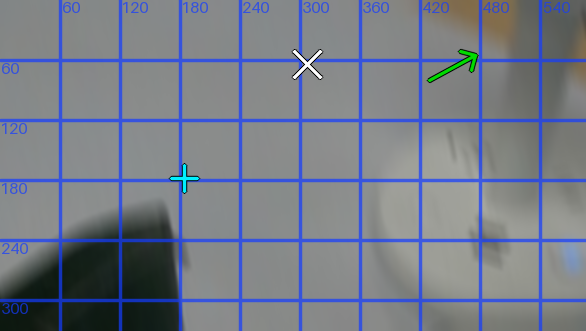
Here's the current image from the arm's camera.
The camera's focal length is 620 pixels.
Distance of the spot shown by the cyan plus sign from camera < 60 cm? yes
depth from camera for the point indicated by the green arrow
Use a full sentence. Relative to the camera, the point indicated by the green arrow sits at a depth of 40.1 cm.
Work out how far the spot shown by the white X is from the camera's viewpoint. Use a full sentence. The distance between the camera and the spot shown by the white X comes out to 40.4 cm.
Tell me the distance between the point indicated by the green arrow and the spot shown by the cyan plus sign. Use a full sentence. Measured point to point, the point indicated by the green arrow and the spot shown by the cyan plus sign are 20.3 cm apart.
